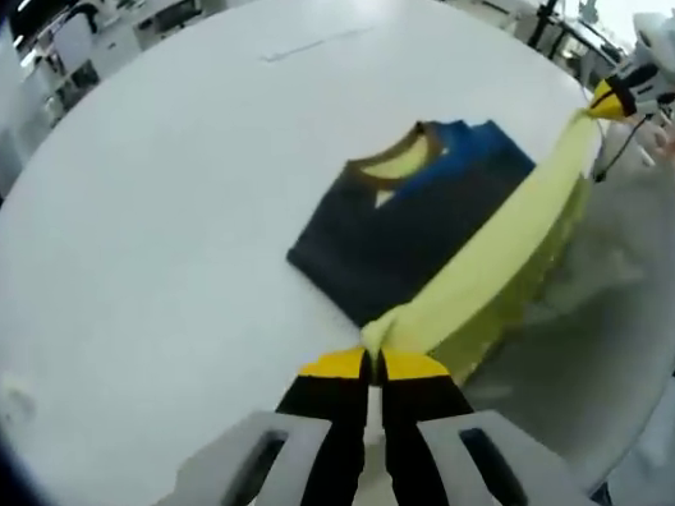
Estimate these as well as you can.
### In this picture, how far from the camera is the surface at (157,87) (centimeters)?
43.5

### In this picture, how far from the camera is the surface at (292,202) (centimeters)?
29.3

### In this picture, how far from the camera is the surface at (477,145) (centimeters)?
30.9

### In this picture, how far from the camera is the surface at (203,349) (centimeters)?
23.6

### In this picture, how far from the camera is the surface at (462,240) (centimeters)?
26.1

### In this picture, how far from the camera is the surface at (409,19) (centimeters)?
51.0

